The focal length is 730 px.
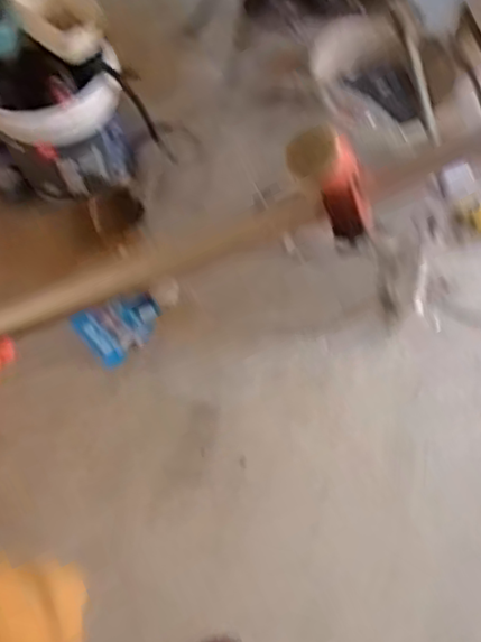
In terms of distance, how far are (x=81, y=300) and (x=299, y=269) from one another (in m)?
0.517

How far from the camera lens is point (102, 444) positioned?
1.680 m

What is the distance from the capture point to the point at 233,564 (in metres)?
1.574

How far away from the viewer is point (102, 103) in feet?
5.131

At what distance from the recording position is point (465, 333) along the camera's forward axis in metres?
1.670

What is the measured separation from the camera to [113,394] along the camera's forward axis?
1692 millimetres

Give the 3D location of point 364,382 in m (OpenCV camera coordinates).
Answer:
(0.286, 0.140, 1.658)

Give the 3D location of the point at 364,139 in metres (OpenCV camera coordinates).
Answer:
(0.311, -0.454, 1.780)

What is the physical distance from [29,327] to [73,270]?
0.166 metres

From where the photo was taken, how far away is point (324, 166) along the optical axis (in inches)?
14.23

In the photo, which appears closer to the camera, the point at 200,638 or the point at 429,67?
the point at 200,638

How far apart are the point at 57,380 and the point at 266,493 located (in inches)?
21.10

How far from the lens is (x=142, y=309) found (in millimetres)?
1699

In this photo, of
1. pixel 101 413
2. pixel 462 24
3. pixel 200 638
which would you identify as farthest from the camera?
pixel 462 24

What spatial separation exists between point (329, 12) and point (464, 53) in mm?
628

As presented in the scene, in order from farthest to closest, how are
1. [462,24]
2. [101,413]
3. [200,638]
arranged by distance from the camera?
[462,24]
[101,413]
[200,638]

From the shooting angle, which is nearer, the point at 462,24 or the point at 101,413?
the point at 101,413

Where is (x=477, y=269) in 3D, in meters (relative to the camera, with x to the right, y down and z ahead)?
(0.564, -0.123, 1.693)

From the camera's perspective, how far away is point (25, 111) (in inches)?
60.21

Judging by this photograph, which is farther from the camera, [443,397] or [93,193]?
[93,193]

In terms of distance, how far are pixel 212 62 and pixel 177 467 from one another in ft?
3.776

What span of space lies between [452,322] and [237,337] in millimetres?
504

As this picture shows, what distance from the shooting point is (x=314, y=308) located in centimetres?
165.4
